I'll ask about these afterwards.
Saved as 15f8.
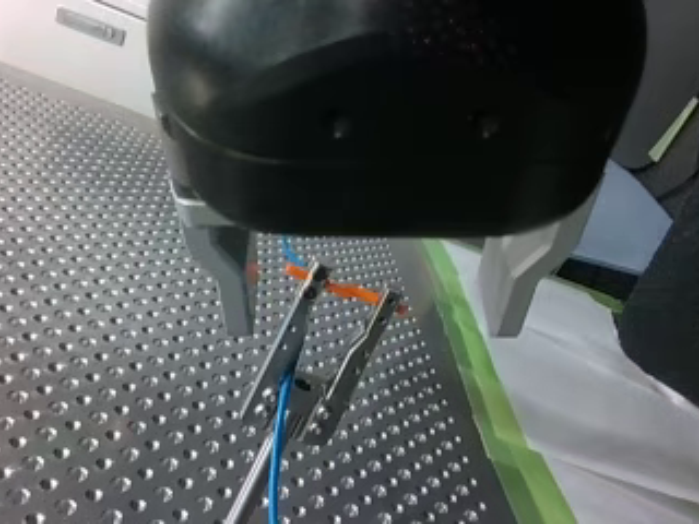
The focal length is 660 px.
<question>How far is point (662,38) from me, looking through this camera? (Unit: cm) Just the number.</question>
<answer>122.7</answer>
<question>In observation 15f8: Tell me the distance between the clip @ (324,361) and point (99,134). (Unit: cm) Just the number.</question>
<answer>38.0</answer>
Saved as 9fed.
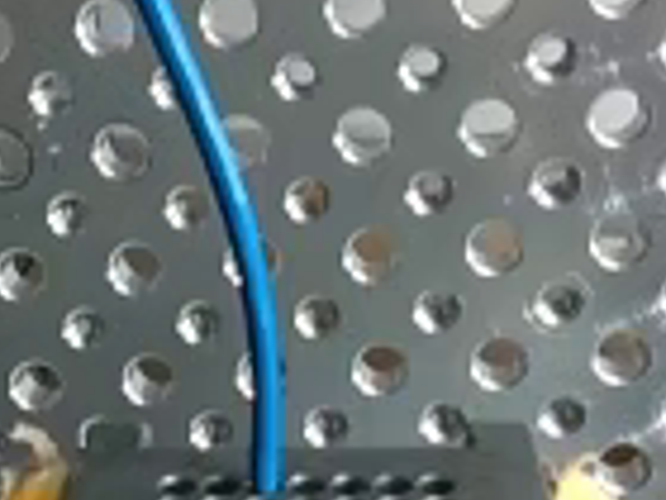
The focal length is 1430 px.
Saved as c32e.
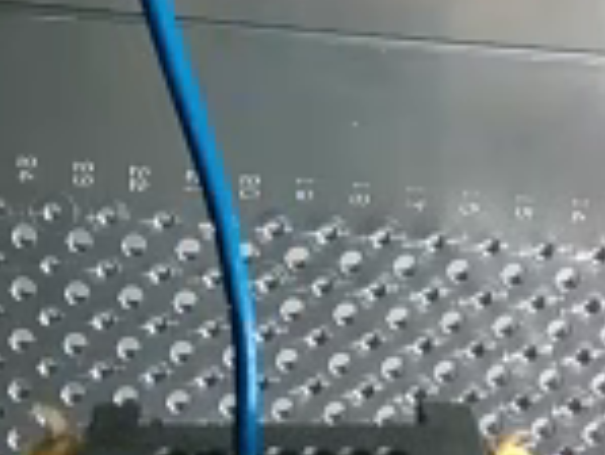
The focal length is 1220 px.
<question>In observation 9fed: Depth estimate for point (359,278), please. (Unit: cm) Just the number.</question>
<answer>23.8</answer>
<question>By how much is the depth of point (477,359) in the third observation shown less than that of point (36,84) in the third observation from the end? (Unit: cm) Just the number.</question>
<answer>27.9</answer>
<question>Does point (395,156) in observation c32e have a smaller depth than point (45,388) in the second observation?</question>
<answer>no</answer>
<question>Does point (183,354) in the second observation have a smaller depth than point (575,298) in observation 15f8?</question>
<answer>yes</answer>
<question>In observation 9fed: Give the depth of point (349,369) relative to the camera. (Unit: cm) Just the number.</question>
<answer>24.3</answer>
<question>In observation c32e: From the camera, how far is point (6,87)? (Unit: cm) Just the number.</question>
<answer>42.9</answer>
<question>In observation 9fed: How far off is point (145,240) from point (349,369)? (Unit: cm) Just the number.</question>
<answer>4.1</answer>
